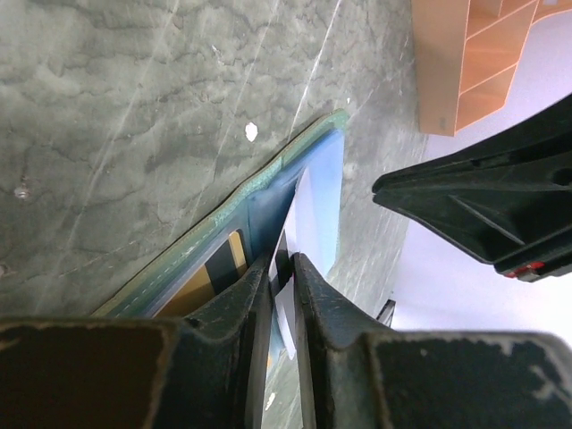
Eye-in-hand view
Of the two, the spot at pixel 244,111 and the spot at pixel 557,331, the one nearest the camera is the spot at pixel 244,111.
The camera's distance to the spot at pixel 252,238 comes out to 134 millimeters.
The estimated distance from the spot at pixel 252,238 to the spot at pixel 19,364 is 104 millimeters.
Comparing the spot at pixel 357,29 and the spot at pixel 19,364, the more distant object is the spot at pixel 357,29.
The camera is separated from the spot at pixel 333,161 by 179 millimeters.
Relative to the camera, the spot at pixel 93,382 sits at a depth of 30 millimeters.
